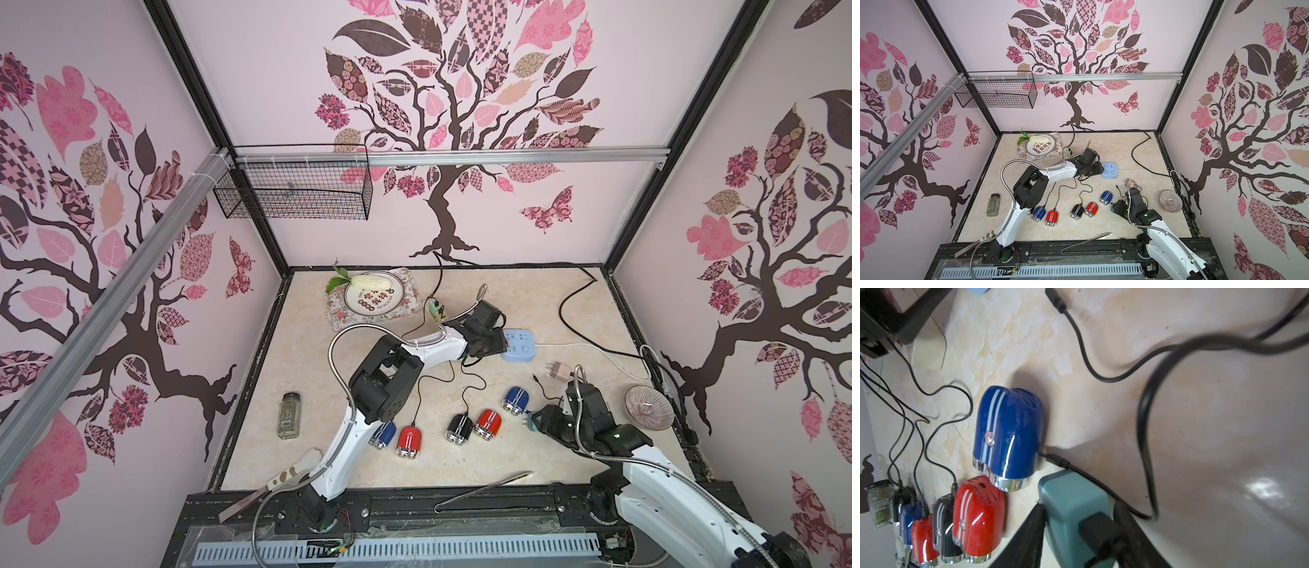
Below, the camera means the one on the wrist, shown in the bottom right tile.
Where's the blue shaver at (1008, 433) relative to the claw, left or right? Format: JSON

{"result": "left"}

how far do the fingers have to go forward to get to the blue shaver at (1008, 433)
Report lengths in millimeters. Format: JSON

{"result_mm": 30}

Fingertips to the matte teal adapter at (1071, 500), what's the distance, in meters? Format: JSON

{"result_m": 0.021}

